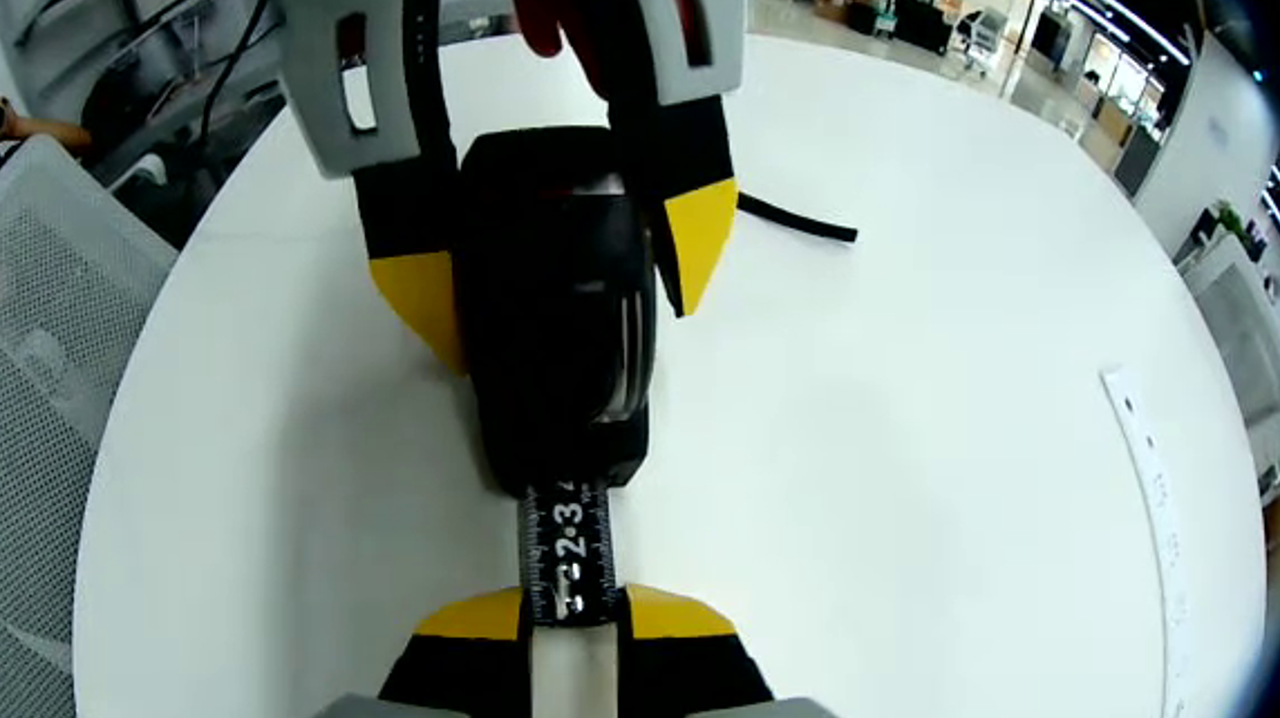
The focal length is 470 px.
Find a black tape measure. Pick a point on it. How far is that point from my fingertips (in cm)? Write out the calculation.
Where the fingertips would meet: pixel (594, 584), depth ~ 12.5 cm
Black tape measure: pixel (565, 528), depth ~ 12.1 cm
Ahead = object depth - fingertip depth = 12.1 - 12.5 = -0.4 cm
Right of the fingertips ~ -0.8 cm
Down from the fingertips ~ -1.9 cm
Total distance = sqrt(ahead**2 + right**2 + down**2) = sqrt((-0.4)**2 + (-0.8)**2 + (-1.9)**2) = 2.1 cm
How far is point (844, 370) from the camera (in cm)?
16.6
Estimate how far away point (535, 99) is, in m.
0.294
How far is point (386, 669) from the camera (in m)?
0.113
